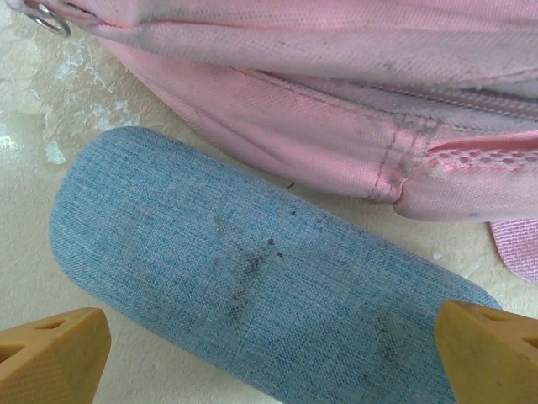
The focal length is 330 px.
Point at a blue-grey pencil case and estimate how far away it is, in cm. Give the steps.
Location: (251, 269)
Endpoints: (222, 368), (304, 201)
Size in the image = √((304 − 222)² + (368 − 201)²) = 186 px
Real size ≈ 5.9 cm
Distance = focal length × real size / size in the image = 330 × 5.9 / 186 = 10.5 cm
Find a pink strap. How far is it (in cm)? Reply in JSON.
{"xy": [516, 249], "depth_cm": 13.4}
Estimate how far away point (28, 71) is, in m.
0.149
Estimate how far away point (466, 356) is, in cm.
8.0
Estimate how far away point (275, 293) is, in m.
0.101
